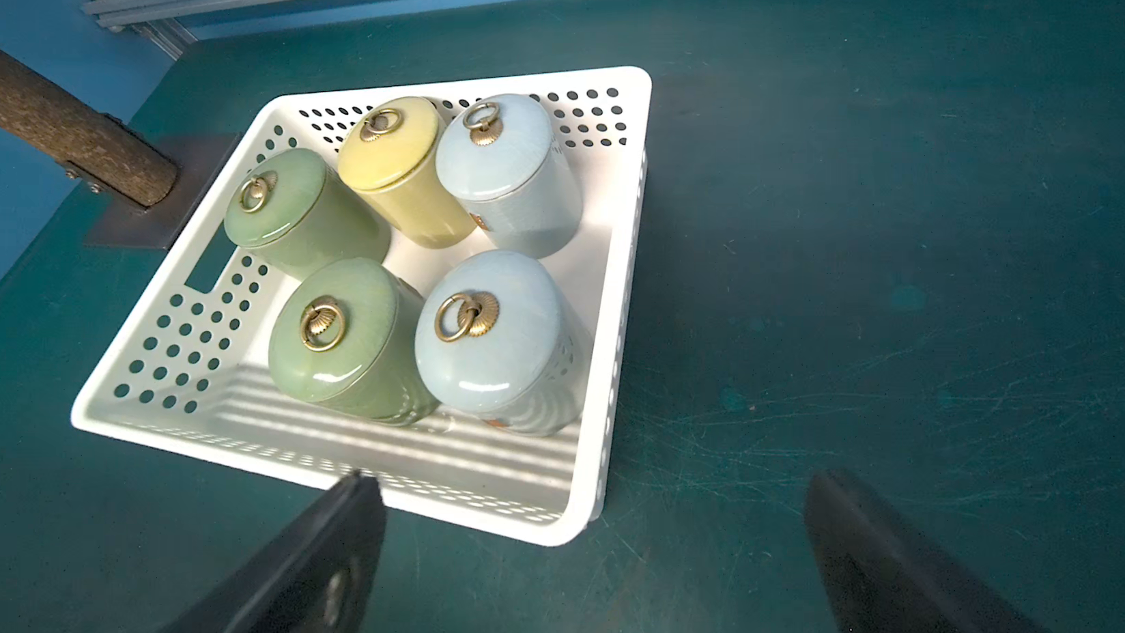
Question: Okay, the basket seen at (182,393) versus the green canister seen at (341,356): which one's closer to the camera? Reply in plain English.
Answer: The green canister is closer to the camera.

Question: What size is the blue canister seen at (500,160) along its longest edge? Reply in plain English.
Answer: I'd put the blue canister seen at (500,160) at 0.111 metres.

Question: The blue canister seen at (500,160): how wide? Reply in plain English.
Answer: I'd estimate 0.071 metres.

